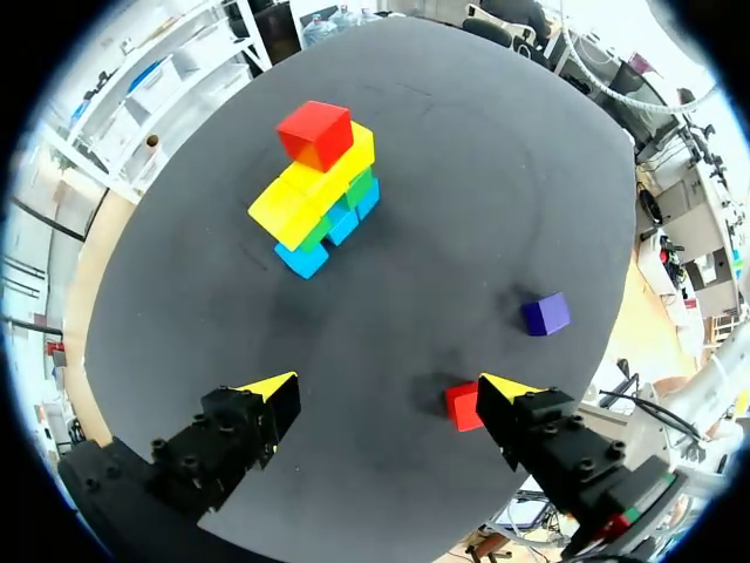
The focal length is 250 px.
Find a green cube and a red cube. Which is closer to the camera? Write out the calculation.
Green cube: pixel (313, 243), depth ≈ 18.0 cm
Red cube: pixel (316, 137), depth ≈ 10.5 cm
Depths: 10.5 < 18.0
Closer to the camera: red cube
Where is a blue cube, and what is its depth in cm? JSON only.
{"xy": [302, 263], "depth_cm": 19.0}
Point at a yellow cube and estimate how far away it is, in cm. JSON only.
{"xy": [283, 210], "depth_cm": 13.1}
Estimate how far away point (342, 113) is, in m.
0.109
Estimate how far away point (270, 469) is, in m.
0.174
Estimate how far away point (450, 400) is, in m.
0.174
